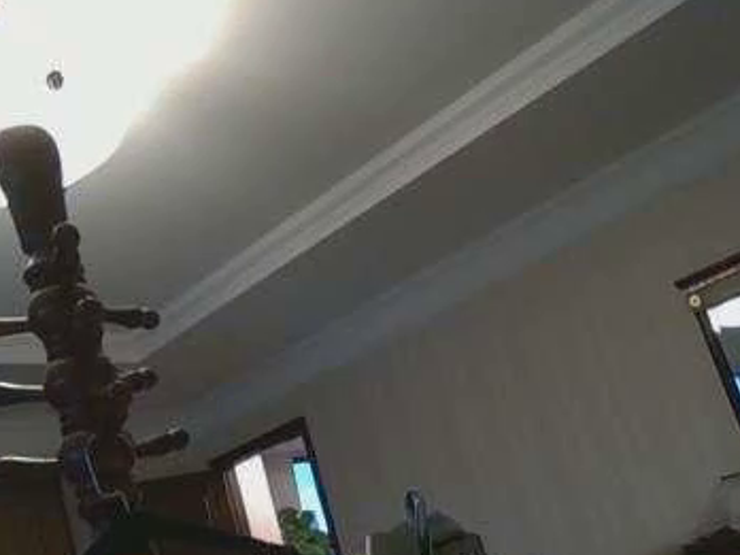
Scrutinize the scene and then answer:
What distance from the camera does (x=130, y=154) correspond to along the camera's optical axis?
2.813m

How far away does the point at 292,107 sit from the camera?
9.380 ft

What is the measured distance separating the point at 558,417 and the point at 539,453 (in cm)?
20.7

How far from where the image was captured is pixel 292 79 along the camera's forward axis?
271.2 cm

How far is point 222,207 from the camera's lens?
3378 mm

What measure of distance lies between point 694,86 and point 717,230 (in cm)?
62.1

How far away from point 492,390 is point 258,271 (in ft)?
4.308

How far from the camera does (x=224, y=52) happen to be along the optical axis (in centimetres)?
247.3

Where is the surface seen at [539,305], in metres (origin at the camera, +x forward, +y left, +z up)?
(4.022, -0.815, -0.139)

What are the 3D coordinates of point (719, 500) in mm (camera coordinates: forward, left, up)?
(3007, -1300, -830)

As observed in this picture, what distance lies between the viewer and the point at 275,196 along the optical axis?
343.1 cm

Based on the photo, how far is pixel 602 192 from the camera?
3.851 m

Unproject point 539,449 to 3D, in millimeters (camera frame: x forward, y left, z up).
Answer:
(3958, -816, -836)

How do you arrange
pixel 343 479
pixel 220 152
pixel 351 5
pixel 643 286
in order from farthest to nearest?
1. pixel 343 479
2. pixel 643 286
3. pixel 220 152
4. pixel 351 5

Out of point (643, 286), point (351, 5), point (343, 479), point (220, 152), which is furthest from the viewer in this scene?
point (343, 479)

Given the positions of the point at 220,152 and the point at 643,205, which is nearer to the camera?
the point at 220,152

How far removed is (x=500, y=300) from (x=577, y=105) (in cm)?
126.6

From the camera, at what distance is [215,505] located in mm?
5298

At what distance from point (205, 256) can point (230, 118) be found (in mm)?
1097

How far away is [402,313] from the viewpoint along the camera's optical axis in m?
4.559

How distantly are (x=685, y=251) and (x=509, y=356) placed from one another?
3.228ft

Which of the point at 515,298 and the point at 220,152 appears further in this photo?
the point at 515,298

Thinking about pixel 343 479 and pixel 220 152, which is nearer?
pixel 220 152
